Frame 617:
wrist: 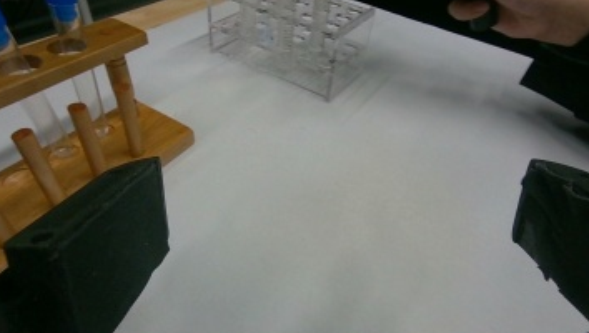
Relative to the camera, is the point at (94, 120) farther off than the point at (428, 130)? No.
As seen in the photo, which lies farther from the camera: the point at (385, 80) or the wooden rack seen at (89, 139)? The point at (385, 80).
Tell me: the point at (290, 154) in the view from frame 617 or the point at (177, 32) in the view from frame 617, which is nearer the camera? The point at (290, 154) in the view from frame 617.
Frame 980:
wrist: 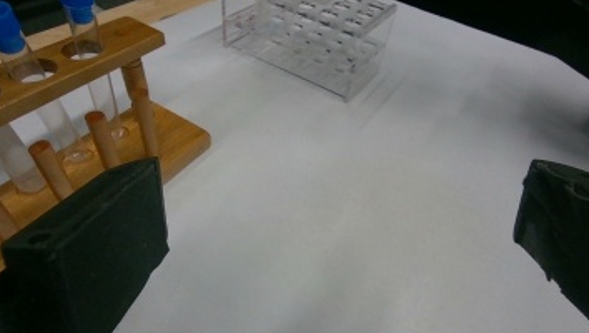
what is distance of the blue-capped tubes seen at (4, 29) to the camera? About 16.4 centimetres.
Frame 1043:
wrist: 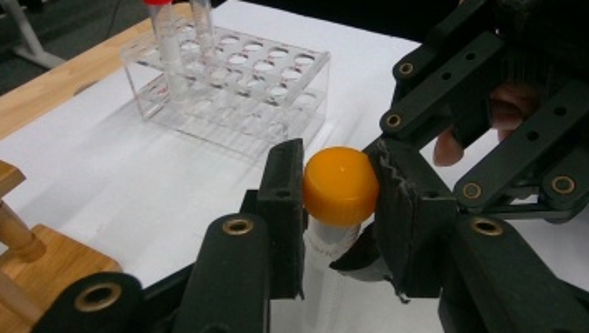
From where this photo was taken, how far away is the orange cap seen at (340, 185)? About 10.1 centimetres.
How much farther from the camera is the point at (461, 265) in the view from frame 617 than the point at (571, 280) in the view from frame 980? 16.6 centimetres.
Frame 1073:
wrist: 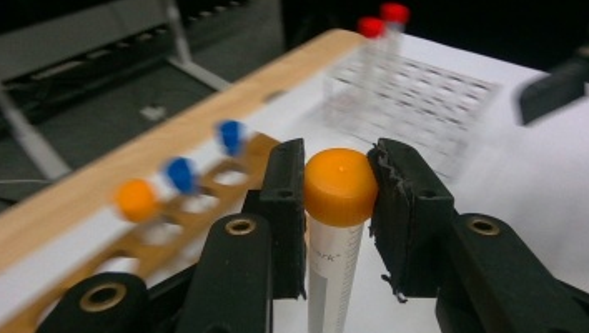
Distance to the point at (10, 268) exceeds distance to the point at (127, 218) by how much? About 12.1 centimetres.
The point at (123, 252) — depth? About 20.8 centimetres.
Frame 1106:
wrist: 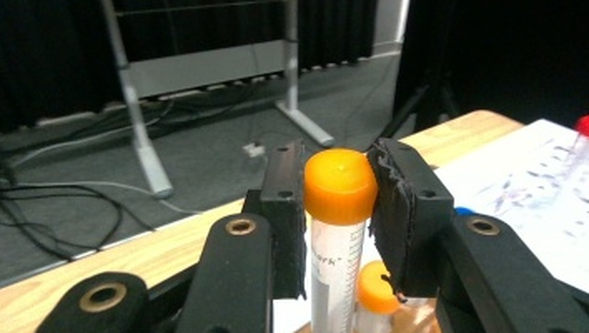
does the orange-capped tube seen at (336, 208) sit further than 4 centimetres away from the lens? Yes.
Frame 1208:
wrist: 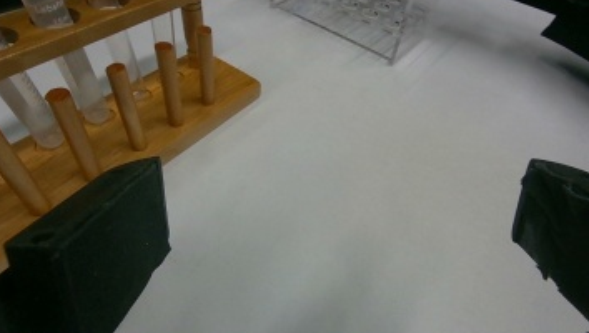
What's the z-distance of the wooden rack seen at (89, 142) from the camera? About 18.8 centimetres.
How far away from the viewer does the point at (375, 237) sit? About 21.7 centimetres.
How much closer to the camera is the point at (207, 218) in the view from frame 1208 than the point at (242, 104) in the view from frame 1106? 177.6 centimetres.
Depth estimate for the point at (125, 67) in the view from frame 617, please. About 26.0 centimetres.
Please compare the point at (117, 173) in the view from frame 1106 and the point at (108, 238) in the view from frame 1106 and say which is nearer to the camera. The point at (108, 238) in the view from frame 1106.
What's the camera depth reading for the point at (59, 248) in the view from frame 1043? About 23.2 centimetres.
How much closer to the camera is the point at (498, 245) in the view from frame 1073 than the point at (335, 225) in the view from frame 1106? 3.1 centimetres.
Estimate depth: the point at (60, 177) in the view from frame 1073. About 125.2 centimetres.
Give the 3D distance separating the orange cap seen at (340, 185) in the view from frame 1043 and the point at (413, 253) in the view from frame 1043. About 3.0 centimetres.
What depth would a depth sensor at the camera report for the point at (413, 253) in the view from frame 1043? About 7.7 centimetres.
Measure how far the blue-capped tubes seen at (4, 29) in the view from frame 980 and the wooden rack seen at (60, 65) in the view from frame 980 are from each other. About 3.6 centimetres.
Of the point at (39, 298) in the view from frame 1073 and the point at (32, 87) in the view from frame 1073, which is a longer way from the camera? The point at (32, 87) in the view from frame 1073.
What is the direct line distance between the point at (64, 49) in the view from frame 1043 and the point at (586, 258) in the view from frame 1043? About 192.5 centimetres.
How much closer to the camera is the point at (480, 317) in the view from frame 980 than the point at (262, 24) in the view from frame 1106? 172.4 centimetres.
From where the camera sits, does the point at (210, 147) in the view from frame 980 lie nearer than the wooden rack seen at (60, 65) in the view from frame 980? No.
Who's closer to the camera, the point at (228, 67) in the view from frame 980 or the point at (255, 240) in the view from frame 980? The point at (255, 240) in the view from frame 980.
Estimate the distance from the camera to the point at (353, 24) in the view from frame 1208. About 38.0 centimetres.
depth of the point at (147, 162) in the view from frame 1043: About 30.6 centimetres.
